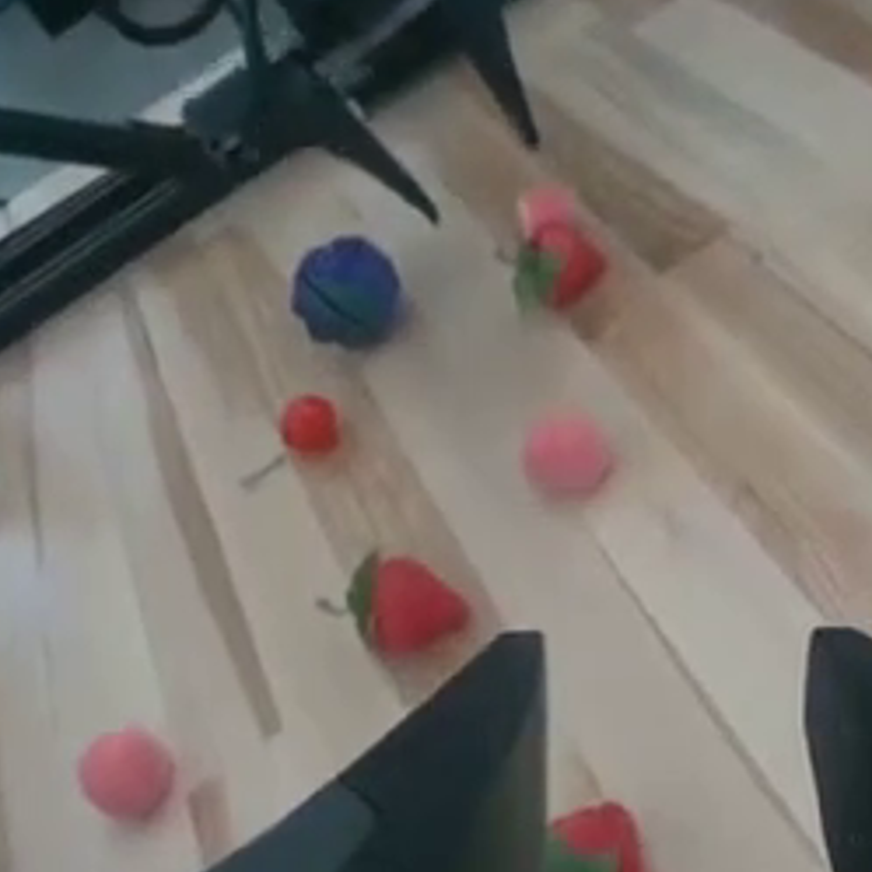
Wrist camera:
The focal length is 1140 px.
The real-world width of the red strawberry at pixel (407, 611) is close to 38 millimeters.
Measured from the camera, the red strawberry at pixel (407, 611) is 401 millimeters away.
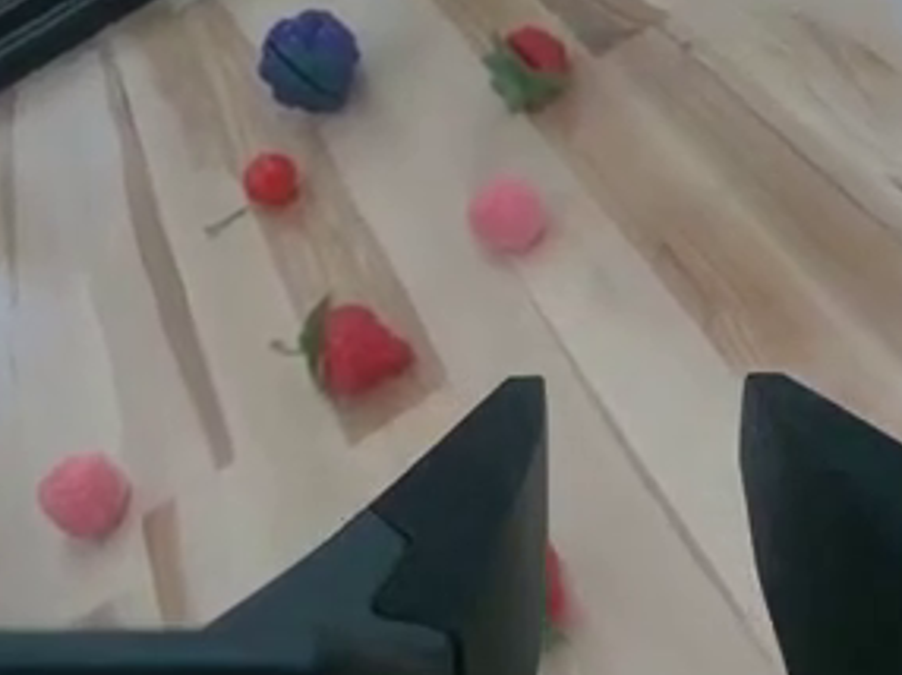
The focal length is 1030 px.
The real-world width of the strawberry at pixel (361, 354) is close to 39 millimeters.
Measured from the camera, the strawberry at pixel (361, 354) is 394 millimeters away.
